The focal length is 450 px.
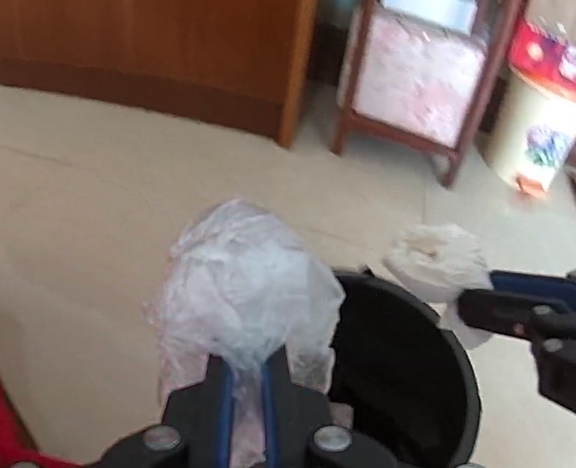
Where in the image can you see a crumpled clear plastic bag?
[248,287]

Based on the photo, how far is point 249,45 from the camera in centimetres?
88.7

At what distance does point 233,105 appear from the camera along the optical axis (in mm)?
1001

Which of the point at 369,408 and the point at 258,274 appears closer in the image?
the point at 258,274

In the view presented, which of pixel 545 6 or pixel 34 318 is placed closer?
pixel 34 318

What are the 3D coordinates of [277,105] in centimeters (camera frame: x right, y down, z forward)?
(-2.1, -28.9, 97.4)

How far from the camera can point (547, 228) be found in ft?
3.21

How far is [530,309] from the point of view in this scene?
0.16 metres

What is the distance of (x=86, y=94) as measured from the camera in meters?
1.07

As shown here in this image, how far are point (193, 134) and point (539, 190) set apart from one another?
91.1 centimetres

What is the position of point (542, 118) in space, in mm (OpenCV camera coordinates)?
(633, -283, 940)

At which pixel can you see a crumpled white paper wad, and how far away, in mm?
(437, 257), 199 mm

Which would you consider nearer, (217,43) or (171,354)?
(171,354)

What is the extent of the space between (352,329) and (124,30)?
2.825 ft

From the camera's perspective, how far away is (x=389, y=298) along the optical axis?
16.72 inches

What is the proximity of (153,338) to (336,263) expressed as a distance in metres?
0.34

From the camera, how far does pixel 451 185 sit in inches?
39.79

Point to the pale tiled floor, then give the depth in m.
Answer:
[84, 209], 0.780 m

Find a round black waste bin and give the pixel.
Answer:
(404,369)

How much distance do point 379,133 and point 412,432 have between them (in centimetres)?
70.2

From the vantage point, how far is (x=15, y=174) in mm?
825
